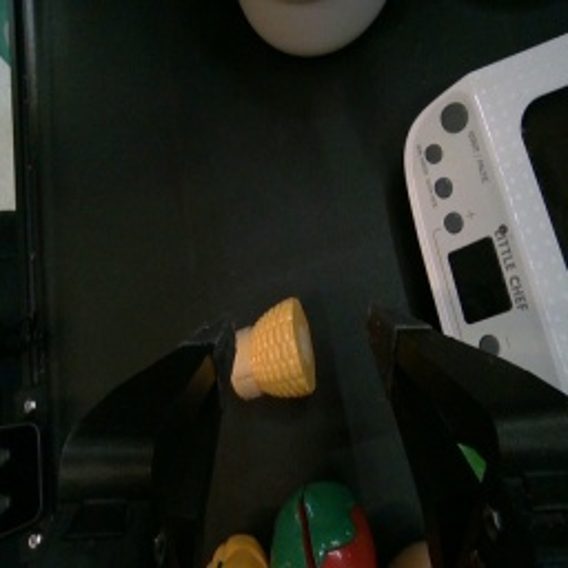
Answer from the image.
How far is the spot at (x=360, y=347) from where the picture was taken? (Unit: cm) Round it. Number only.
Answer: 19
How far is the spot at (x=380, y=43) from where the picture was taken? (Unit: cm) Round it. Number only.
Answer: 22
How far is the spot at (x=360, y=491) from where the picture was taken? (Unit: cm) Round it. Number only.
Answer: 18
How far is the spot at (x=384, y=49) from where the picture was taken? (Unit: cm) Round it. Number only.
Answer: 21
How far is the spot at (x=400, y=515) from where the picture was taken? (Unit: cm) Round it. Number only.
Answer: 17
